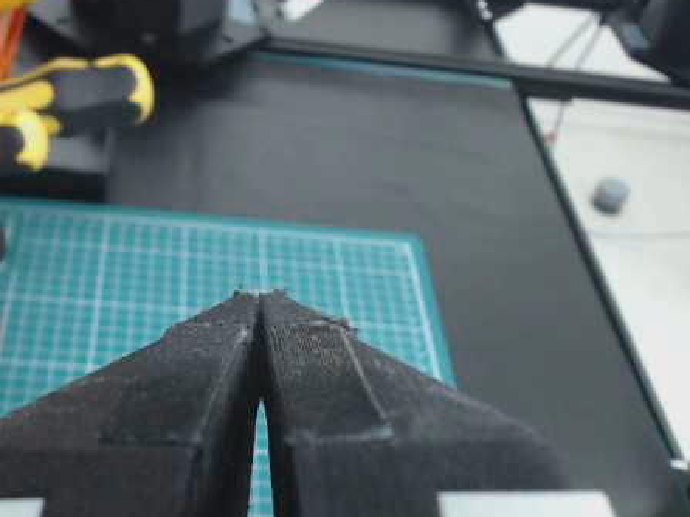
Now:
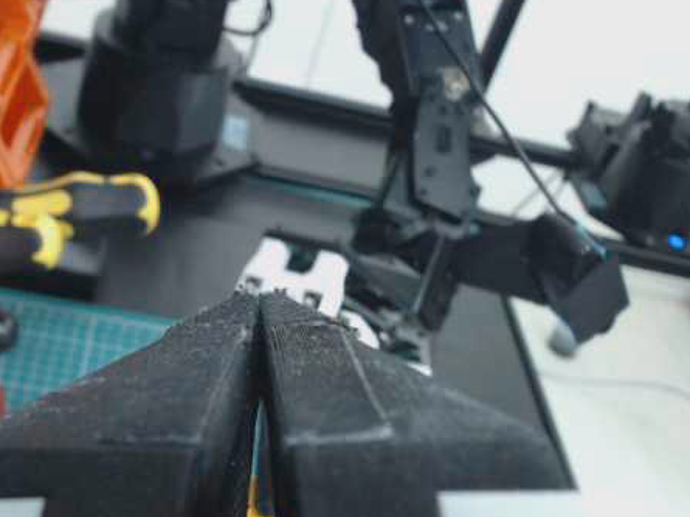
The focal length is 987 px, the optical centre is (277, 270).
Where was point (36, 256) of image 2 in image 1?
[20, 157]
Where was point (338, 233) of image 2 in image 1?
[361, 105]
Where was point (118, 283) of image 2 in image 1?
[128, 181]
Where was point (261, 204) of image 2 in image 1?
[275, 81]
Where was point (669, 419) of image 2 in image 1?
out of view
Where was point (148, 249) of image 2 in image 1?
[159, 140]
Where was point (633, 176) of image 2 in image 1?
[677, 11]
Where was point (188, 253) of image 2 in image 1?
[202, 141]
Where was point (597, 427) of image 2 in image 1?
[649, 282]
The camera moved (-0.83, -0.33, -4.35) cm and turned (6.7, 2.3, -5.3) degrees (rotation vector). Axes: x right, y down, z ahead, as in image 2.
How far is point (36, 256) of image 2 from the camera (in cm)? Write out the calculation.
In image 1: (20, 157)
Lens distortion: small
With the camera's turn undone = (20, 157) rotated by (-6.7, -2.3, 5.3) degrees = (-14, 247)
Disparity in x = -14 - 36 = -50 px
Pixels from centre = -14 - 277 = -291 px
Depth = (focal length * move right - pixels from centre * move ahead) / disparity = (987 * (-0.83) - (-291) * (-4.35)) / (-50) = (-819.21 - 1265.85) / (-50) = -2085.06 / (-50) = 41.7 cm
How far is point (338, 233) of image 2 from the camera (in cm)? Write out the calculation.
In image 1: (361, 105)
Lens distortion: small
With the camera's turn undone = (361, 105) rotated by (-6.7, -2.3, 5.3) degrees = (330, 229)
Disparity in x = 330 - 338 = -8 px, too small to triangulate
Estimated depth ~ 81.0 cm
